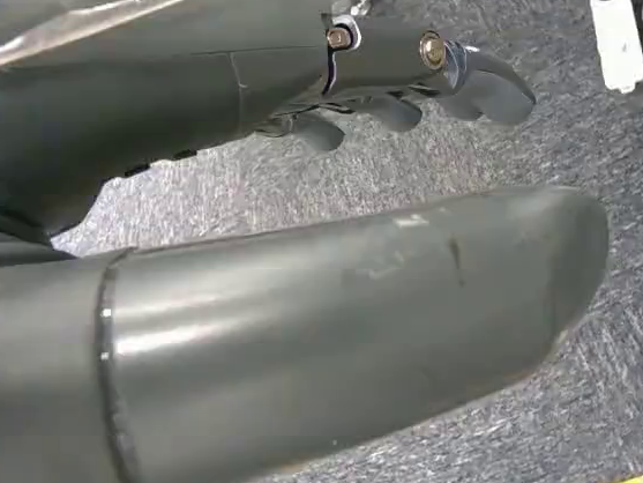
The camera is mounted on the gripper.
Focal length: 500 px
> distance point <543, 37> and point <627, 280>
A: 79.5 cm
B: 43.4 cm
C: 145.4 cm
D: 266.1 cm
B
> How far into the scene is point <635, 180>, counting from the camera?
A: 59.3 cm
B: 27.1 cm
A
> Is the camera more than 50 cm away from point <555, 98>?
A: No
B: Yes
B
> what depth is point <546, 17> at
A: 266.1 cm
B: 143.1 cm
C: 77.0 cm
C
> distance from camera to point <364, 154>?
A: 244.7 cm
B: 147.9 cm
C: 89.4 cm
C
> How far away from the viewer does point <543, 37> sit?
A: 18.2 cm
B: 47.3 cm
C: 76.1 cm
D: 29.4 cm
C
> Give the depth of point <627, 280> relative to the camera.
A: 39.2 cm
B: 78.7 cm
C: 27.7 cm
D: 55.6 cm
D
